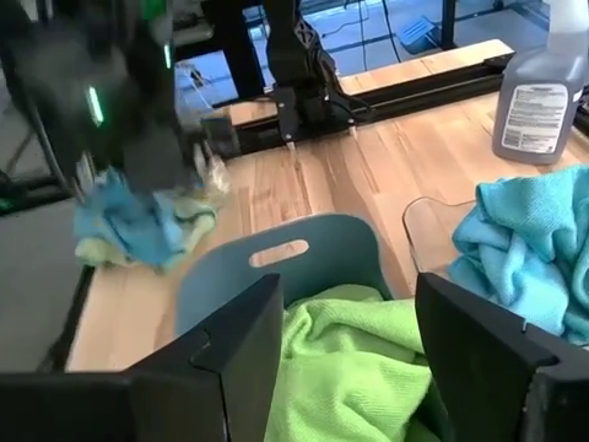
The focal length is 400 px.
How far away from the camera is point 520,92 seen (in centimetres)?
47.8

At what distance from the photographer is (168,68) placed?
12.99 inches

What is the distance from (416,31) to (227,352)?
3.153 metres

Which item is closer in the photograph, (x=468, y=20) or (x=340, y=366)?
(x=340, y=366)

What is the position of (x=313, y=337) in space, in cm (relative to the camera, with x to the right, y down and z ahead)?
(1.5, 8.9, 30.5)

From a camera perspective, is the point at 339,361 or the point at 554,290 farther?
the point at 554,290

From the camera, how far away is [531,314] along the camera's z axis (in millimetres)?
297

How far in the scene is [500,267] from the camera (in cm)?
32.5

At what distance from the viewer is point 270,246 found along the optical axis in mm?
402

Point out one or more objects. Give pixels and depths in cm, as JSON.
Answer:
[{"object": "blue trigger", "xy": [542, 98], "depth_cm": 46.5}]

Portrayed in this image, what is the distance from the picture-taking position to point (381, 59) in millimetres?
2660

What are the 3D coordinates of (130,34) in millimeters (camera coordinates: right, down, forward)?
(-119, -136, 297)

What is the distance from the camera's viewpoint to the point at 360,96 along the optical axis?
2.336ft

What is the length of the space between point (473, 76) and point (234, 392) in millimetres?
768

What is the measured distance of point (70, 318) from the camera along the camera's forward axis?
0.524m

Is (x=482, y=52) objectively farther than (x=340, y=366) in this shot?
Yes

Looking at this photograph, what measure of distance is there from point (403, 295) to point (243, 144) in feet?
1.277

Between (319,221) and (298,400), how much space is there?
0.172 meters
